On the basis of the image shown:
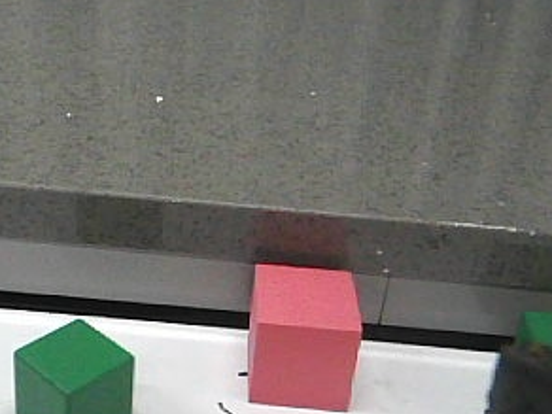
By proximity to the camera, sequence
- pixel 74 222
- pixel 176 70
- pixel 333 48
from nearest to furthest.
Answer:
pixel 74 222 → pixel 176 70 → pixel 333 48

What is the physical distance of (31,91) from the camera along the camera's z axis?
68.5 cm

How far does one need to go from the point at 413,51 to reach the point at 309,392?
1.315ft

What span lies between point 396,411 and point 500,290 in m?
0.10

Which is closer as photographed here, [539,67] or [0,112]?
[0,112]

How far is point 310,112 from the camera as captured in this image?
70.8 cm

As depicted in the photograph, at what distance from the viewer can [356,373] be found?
59.4cm

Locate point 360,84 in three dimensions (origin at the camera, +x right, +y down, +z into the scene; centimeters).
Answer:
(6.8, -10.1, 76.8)

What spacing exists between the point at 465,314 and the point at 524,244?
0.06m

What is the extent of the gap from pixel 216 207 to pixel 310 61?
270 mm

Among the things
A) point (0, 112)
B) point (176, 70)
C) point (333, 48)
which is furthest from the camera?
point (333, 48)

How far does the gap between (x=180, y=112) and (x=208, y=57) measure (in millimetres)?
119

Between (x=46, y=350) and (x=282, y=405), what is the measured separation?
0.15 m

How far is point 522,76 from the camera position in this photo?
2.687ft

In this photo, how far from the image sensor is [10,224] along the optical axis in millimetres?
578

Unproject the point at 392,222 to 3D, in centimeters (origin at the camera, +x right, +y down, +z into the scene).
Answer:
(7.0, 0.9, 57.7)

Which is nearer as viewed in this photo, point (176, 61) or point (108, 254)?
point (108, 254)

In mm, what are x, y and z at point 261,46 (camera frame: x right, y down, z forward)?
(-13, -143, 827)

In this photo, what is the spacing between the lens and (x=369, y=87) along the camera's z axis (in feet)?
2.50

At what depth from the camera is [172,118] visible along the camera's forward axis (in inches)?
26.44

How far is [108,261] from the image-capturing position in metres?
0.59

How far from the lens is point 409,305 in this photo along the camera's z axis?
2.014 feet

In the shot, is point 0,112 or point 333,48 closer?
point 0,112
